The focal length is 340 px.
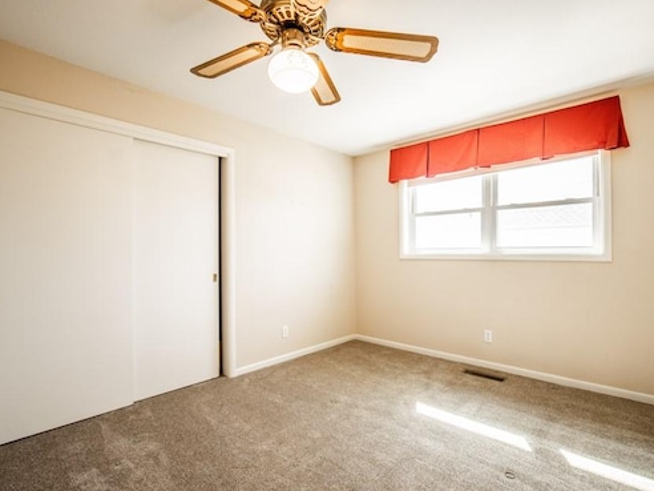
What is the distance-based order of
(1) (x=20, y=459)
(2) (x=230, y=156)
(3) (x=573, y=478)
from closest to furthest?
1. (3) (x=573, y=478)
2. (1) (x=20, y=459)
3. (2) (x=230, y=156)

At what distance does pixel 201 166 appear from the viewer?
3.28 metres

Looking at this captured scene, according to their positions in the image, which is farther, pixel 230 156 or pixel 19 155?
pixel 230 156

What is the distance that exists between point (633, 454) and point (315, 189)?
11.9 feet

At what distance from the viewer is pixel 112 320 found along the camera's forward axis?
2.72 meters

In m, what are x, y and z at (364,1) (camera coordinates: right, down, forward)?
(0.21, -1.29, 1.81)

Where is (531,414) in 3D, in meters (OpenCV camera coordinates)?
(1.54, 1.27, 2.39)

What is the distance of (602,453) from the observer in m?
1.89

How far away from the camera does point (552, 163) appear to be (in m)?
3.04

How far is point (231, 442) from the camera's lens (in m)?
2.18

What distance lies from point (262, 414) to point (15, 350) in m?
1.65

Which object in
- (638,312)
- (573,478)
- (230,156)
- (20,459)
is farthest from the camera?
(230,156)

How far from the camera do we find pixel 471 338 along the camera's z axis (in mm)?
3504

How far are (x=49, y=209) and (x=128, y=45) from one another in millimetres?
1220

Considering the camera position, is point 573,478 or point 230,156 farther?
point 230,156

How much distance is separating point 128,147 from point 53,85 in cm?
55

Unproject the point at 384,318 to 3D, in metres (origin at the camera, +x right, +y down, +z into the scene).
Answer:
(0.77, 0.96, 4.34)

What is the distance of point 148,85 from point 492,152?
10.3 feet

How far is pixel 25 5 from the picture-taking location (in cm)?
199

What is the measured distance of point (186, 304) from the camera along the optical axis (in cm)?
317

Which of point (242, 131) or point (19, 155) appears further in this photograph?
point (242, 131)

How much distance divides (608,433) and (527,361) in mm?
1022

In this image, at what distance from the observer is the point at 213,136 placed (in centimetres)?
328
